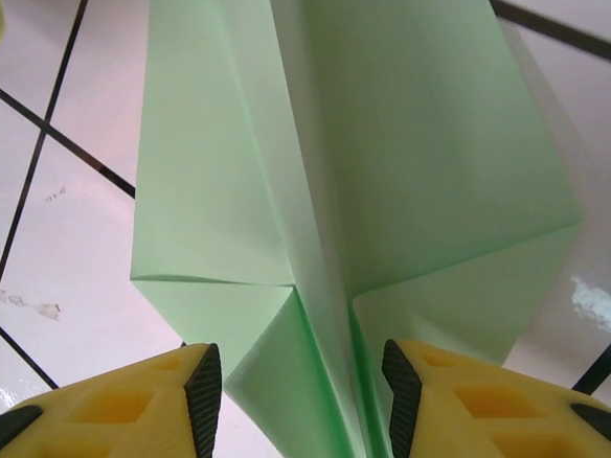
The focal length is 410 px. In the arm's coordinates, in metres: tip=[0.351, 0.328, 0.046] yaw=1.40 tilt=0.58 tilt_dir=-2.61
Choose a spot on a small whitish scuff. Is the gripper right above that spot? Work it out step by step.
Small whitish scuff: at (593, 303)
Spot straight below the gripper: (336, 329)
Gap right in the image ≈ 0.062 m
Gap up in the image ≈ 0.010 m
Image right, in the arm's axes = (cos(yaw), sin(yaw)) = (cos(1.40), sin(1.40)) = (0.170, 0.985)
Image up, in the arm's axes = (-sin(yaw), cos(yaw)) = (-0.985, 0.170)
Move = gap right × image right + gap up × image up = 0.062 × (0.170, 0.985) + 0.010 × (-0.985, 0.170) = (0.001, 0.063) m
New position = tip + move = (0.351, 0.328) + (0.001, 0.063) = (0.352, 0.391) m
Distance to move = √(0.001² + 0.063²) = 0.063 m
Lined up (within 0.02 m)? 0.063 ≥ 0.02, so no
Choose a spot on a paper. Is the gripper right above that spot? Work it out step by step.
Paper: at (352, 183)
Spot straight below the gripper: (336, 329)
Gap right in the image ≈ 0.003 m
Gap up in the image ≈ 0.041 m
Image right, in the arm's axes = (cos(yaw), sin(yaw)) = (cos(1.40), sin(1.40)) = (0.170, 0.985)
Image up, in the arm's axes = (-sin(yaw), cos(yaw)) = (-0.985, 0.170)
Move = gap right × image right + gap up × image up = 0.003 × (0.170, 0.985) + 0.041 × (-0.985, 0.170) = (-0.040, 0.010) m
New position = tip + move = (0.351, 0.328) + (-0.040, 0.010) = (0.311, 0.338) m
Distance to move = √((-0.040)² + 0.010²) = 0.041 m
Lined up (within 0.02 m)? 0.041 ≥ 0.02, so no
